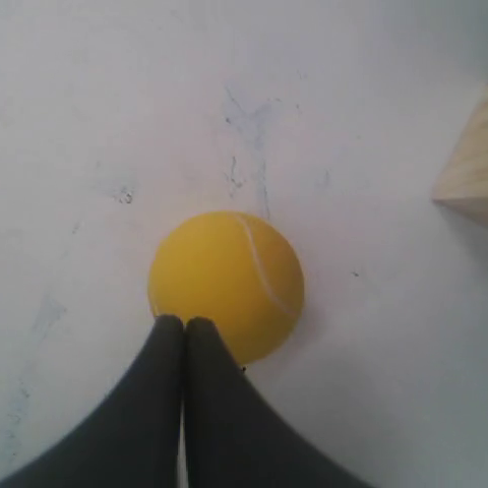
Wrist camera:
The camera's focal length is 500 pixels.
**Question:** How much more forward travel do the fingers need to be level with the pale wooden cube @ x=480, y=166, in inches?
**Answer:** Approximately 3.6 inches.

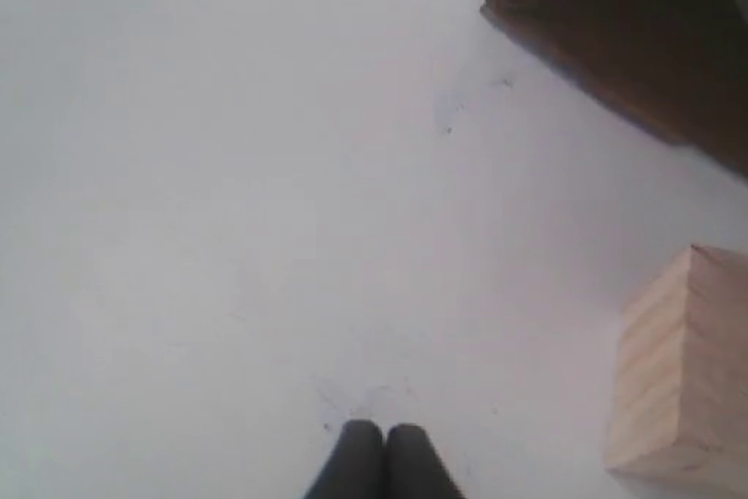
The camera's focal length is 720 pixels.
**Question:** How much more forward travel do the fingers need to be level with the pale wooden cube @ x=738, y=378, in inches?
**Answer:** Approximately 3.1 inches.

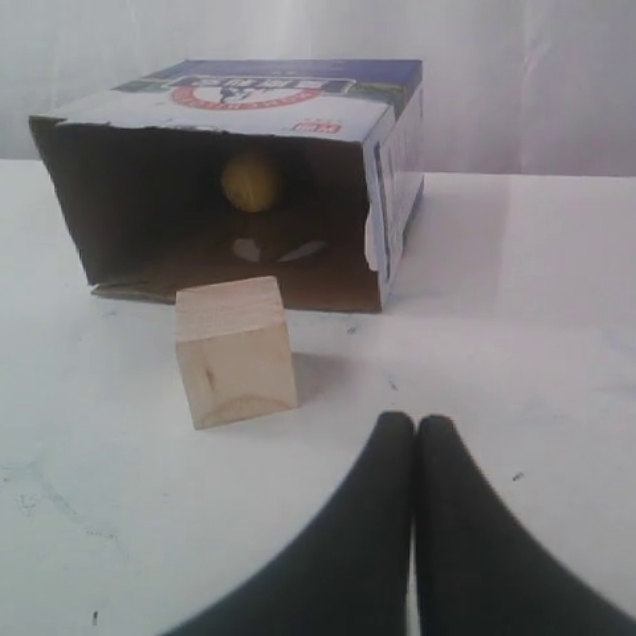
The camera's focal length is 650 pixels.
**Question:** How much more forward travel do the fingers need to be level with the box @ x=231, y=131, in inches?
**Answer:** Approximately 13.7 inches.

